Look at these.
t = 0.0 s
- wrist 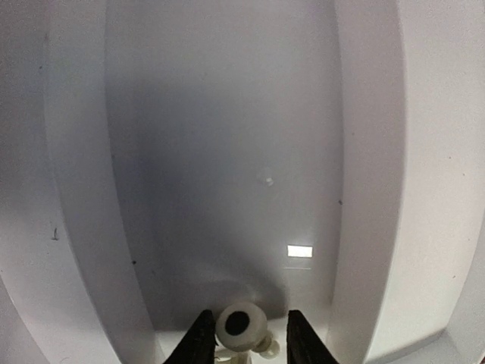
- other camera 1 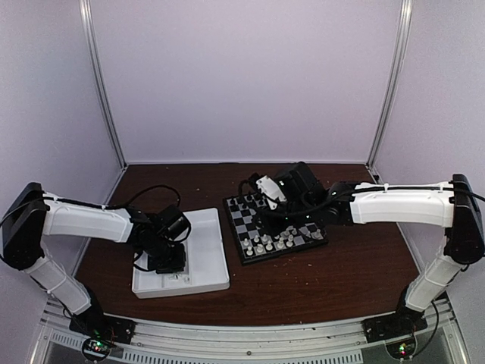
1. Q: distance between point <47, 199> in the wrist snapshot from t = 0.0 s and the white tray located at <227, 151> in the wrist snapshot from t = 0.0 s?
2.7 in
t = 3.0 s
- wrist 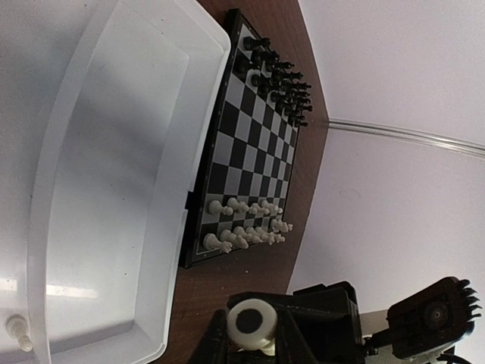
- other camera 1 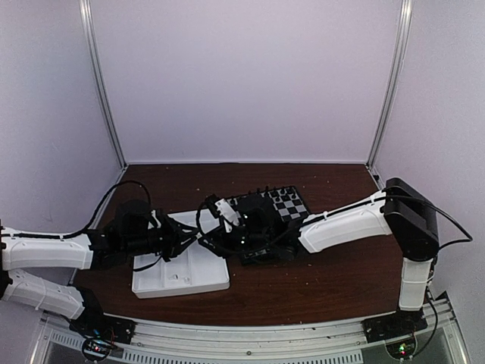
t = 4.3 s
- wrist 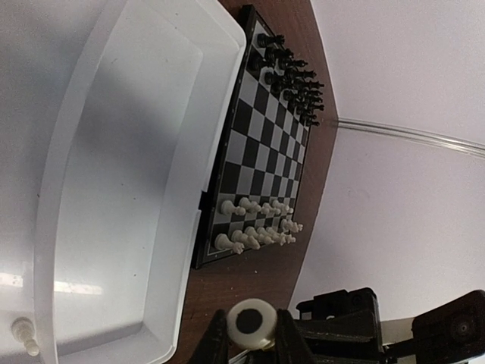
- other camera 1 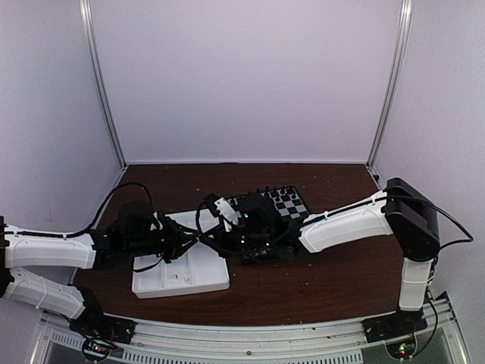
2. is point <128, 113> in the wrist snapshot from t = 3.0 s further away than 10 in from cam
No
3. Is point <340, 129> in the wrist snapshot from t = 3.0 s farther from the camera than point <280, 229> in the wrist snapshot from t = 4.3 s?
Yes
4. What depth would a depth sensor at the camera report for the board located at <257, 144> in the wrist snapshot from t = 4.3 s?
11.7 in
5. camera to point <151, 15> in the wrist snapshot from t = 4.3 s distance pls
5.6 in
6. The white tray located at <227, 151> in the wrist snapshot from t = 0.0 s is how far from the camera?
3.1 in
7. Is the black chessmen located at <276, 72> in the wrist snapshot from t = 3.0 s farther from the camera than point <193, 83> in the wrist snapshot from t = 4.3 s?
Yes
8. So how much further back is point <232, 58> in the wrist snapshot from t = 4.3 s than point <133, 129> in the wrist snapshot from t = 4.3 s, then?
1.0 in
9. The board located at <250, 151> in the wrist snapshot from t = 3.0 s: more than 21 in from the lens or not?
No
